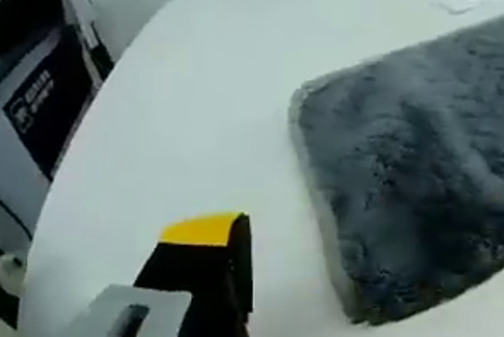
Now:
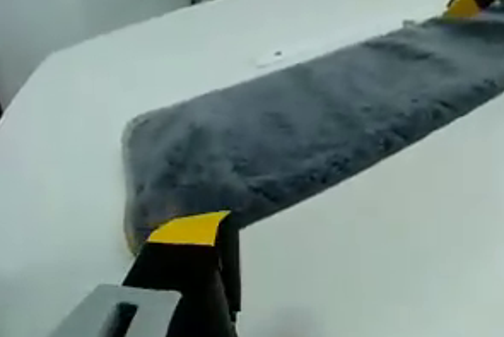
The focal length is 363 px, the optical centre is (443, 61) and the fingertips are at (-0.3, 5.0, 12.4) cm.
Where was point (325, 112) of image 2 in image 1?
out of view
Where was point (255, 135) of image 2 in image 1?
out of view
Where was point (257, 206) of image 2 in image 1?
out of view
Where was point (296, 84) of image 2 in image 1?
out of view
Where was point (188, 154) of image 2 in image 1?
[414, 147]
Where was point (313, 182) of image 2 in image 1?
out of view
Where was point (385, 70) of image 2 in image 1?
out of view
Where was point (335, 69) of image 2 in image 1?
out of view
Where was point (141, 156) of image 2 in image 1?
[328, 142]
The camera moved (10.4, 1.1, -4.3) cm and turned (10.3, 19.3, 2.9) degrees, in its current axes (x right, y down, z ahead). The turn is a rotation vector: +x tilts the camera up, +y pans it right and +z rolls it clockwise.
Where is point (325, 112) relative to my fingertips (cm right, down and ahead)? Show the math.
Same point in image 1: out of view, so can't triangulate
Estimated depth ≈ 26.3 cm
Right of the camera ≈ -9.0 cm
Down from the camera ≈ 3.8 cm
From the fingertips = (right, down, depth) − fingertips = (-9.0, 3.8, 26.3) − (-0.3, 5.0, 12.4) = (-8.7, -1.2, 13.9) cm
Between the fingers? no
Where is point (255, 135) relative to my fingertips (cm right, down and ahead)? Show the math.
Same point in image 1: out of view, so can't triangulate
Estimated depth ≈ 22.8 cm
Right of the camera ≈ -13.3 cm
Down from the camera ≈ 5.3 cm
From the fingertips = (right, down, depth) − fingertips = (-13.3, 5.3, 22.8) − (-0.3, 5.0, 12.4) = (-13.0, 0.3, 10.4) cm
Between the fingers? no
